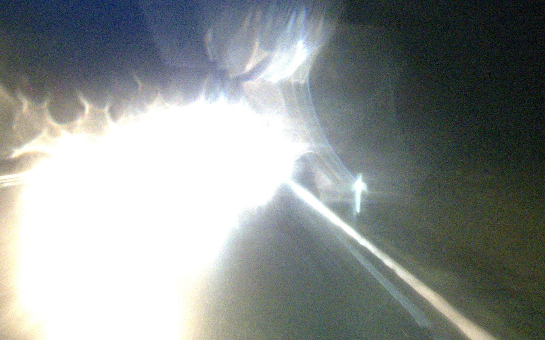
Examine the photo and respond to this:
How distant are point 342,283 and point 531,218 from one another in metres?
5.19

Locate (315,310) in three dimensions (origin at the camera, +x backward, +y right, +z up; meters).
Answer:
(-9.41, 0.43, -1.39)

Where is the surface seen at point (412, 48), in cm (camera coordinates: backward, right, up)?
(-4051, 590, 489)

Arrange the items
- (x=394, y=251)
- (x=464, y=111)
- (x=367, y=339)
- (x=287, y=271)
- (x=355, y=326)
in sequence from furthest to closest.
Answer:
(x=464, y=111) → (x=394, y=251) → (x=287, y=271) → (x=355, y=326) → (x=367, y=339)

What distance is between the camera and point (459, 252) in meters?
14.5

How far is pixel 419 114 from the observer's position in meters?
38.2

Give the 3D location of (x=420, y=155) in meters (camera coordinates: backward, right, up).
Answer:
(-36.67, 5.66, 0.40)

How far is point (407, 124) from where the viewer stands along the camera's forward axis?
4125cm

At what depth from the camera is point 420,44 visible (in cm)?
4097

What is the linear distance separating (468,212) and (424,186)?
1050 cm

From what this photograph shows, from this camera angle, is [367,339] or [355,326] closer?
[367,339]

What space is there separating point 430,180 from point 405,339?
22271 millimetres

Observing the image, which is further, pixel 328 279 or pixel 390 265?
pixel 390 265

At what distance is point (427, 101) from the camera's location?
35.8 metres

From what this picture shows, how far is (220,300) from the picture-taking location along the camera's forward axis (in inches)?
393

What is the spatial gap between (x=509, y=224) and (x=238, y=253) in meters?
4.56

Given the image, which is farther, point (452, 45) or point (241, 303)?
point (452, 45)

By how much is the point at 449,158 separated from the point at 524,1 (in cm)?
890

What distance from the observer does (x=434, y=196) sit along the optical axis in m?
24.7

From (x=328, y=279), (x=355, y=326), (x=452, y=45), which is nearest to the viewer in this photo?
(x=355, y=326)

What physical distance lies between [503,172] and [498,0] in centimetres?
416

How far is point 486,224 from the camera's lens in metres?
16.6

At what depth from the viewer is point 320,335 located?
818 centimetres
